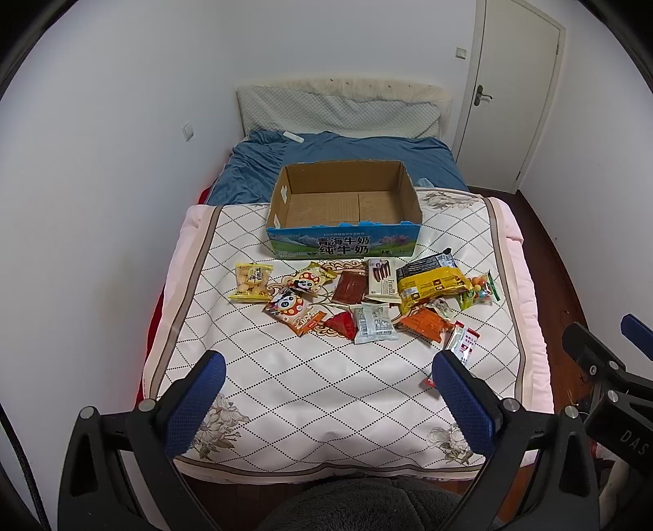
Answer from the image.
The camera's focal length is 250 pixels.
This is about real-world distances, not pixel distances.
The distance from the spot at pixel column 379, row 314 to the spot at pixel column 243, row 396 is 0.303 metres.
Relative to the camera, the spot at pixel column 514, row 236 sits at a depth of 0.563 metres.
For the spot at pixel column 243, row 396 versus the spot at pixel column 336, row 251, the deeper object is the spot at pixel column 336, row 251.
Relative to the camera, the spot at pixel column 148, row 172 sits at a depth of 0.765 metres.
The spot at pixel column 321, row 388 appears at a camera distance of 0.409 metres.
As far as I can tell, the spot at pixel column 379, row 314 is 0.484 metres from the camera.
